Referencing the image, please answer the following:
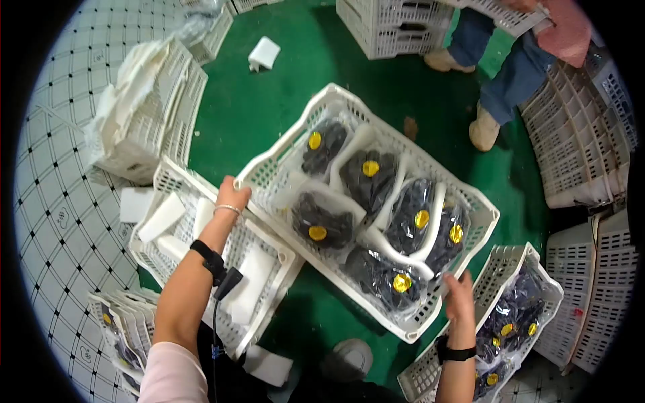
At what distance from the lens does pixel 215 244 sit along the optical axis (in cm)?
30.3

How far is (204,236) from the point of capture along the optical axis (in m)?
0.299

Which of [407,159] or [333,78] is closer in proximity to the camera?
[407,159]

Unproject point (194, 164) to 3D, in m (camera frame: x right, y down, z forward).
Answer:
(-0.491, -0.118, 0.624)

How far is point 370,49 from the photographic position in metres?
0.616

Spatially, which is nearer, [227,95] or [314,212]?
[314,212]

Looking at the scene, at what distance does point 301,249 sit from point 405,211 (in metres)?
0.237

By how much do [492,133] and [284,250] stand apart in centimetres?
69.9

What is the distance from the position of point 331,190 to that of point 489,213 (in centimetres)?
37.4

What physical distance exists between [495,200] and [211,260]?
76.0 centimetres

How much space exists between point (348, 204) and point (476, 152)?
1.540 feet

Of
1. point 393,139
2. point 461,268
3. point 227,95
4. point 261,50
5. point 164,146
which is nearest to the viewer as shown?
point 461,268

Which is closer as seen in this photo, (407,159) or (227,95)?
(407,159)

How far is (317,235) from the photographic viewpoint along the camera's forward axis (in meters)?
0.435

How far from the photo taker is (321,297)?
507mm

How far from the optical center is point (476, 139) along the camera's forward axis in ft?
1.698

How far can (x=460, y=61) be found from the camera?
21.70 inches

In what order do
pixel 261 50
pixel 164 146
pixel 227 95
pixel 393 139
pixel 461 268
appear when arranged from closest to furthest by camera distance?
1. pixel 461 268
2. pixel 393 139
3. pixel 164 146
4. pixel 261 50
5. pixel 227 95

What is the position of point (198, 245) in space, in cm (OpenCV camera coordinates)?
(-22.1, 8.0, 28.7)

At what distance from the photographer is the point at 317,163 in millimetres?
476

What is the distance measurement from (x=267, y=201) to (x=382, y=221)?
0.286m

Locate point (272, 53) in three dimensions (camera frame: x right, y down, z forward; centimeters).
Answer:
(-23.1, -57.3, 65.4)

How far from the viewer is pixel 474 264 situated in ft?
1.593
